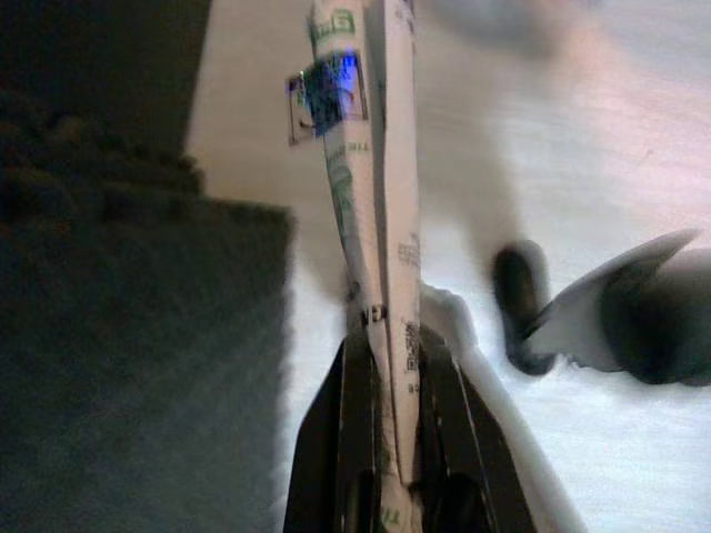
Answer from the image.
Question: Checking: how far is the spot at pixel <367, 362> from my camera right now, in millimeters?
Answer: ~84 mm

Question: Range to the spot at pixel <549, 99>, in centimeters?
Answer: ~64.0 cm

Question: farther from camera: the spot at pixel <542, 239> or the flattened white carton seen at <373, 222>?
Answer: The spot at pixel <542, 239>

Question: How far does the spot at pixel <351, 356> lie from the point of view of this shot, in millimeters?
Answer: ~84 mm

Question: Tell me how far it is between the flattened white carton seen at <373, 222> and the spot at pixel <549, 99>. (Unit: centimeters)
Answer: ~65.2 cm

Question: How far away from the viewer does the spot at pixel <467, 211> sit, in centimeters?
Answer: ~63.2 cm

